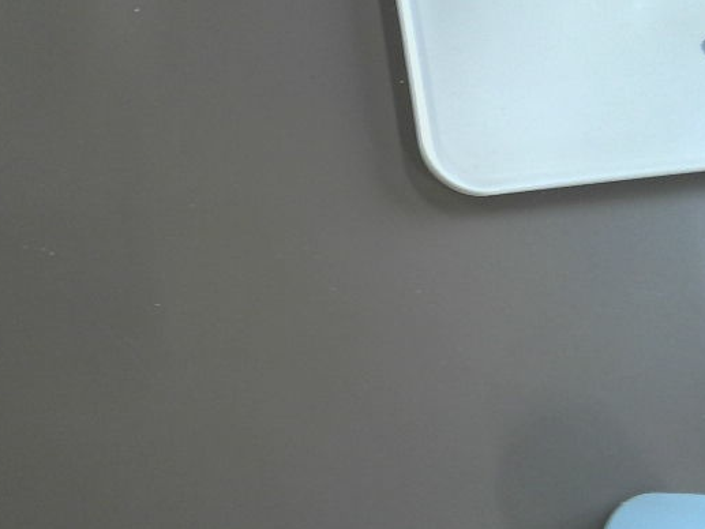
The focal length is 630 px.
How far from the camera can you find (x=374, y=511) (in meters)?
0.309

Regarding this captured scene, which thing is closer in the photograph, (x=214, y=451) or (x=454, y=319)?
(x=214, y=451)

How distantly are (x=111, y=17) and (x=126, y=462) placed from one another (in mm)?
229

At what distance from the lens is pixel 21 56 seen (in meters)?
0.325

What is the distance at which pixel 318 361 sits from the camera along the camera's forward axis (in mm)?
319

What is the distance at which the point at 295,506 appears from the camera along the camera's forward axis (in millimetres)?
304

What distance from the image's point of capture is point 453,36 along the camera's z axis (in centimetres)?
36.2

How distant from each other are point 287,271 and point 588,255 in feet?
0.545

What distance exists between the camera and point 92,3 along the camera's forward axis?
0.336 metres

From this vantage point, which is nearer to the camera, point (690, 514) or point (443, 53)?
point (690, 514)

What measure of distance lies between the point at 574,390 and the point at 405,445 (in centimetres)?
9.6

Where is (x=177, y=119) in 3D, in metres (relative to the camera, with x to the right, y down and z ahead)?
(-0.091, -0.076, 0.331)

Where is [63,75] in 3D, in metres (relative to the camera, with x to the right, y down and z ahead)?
(-0.149, -0.097, 0.326)

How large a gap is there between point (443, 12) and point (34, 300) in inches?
10.53

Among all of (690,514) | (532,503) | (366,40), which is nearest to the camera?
(690,514)

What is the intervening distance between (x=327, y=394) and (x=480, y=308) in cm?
9.2

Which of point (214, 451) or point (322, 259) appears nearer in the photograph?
point (214, 451)

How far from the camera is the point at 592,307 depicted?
13.60 inches

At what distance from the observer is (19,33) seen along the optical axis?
0.327 meters

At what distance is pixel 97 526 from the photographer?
0.290 meters

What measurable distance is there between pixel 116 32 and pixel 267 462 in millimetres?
236

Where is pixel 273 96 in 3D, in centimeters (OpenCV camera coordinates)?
(-4.3, -9.1, 34.1)

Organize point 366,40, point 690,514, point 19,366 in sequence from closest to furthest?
point 690,514, point 19,366, point 366,40
